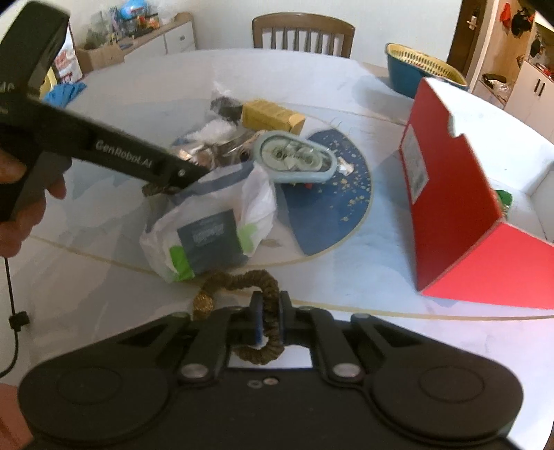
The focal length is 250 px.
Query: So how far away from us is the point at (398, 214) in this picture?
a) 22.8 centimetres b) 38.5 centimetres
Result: a)
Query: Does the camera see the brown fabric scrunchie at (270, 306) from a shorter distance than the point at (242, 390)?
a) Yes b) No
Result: b)
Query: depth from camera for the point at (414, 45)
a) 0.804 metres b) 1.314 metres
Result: a)
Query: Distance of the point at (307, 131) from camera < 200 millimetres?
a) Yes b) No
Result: b)
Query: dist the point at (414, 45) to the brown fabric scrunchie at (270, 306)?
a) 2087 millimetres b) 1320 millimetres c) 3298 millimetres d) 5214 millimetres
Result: b)
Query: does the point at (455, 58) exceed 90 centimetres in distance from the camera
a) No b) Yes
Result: b)
